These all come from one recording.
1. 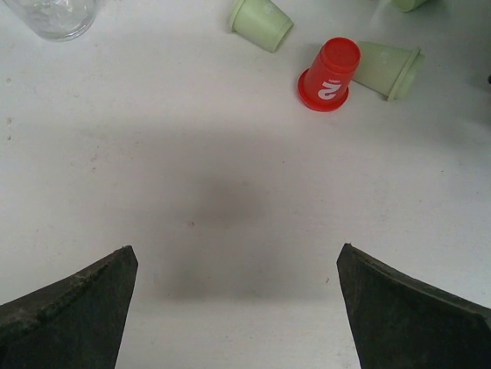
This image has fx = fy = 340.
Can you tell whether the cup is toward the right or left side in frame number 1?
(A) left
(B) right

(B)

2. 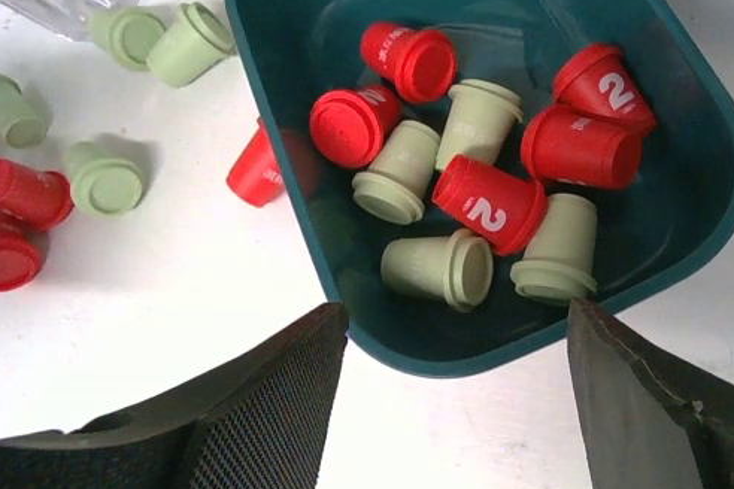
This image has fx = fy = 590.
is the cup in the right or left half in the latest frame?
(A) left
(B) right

(B)

